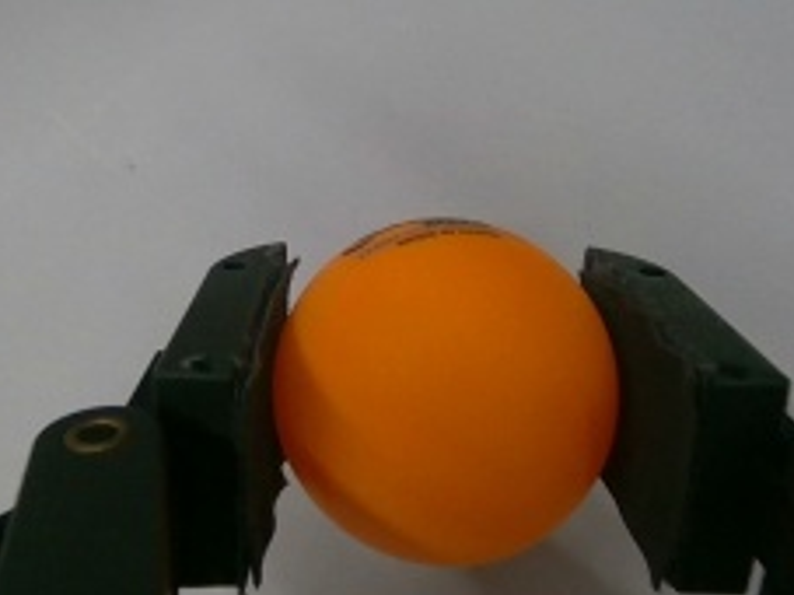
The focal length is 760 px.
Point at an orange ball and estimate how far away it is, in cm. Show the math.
Pixel: (445, 372)
Edge pixels: (324, 270), (566, 512)
Span in pixels = √((566 − 324)² + (512 − 270)²) = 342 px
Real span ≈ 3.3 cm
Distance = focal length × real span ÷ span in pixels = 760 × 3.3 ÷ 342 = 7.3 cm
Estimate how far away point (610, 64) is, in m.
0.174
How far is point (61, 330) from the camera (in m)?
0.155
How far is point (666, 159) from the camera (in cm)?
15.8
